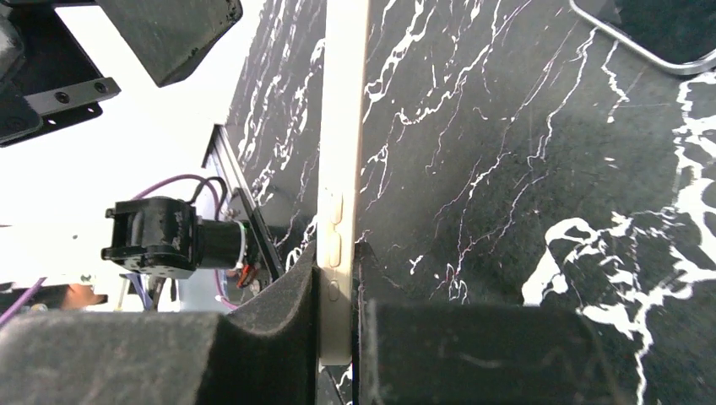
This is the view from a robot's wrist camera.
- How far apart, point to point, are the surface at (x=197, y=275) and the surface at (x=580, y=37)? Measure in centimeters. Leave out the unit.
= 67.3
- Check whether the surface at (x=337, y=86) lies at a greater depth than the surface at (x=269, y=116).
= No.
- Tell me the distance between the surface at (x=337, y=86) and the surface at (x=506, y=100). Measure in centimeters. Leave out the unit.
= 13.3
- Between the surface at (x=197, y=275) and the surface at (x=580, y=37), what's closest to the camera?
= surface at (x=580, y=37)
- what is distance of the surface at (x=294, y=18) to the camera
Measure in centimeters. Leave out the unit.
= 45.3
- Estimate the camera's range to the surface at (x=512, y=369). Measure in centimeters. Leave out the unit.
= 3.1
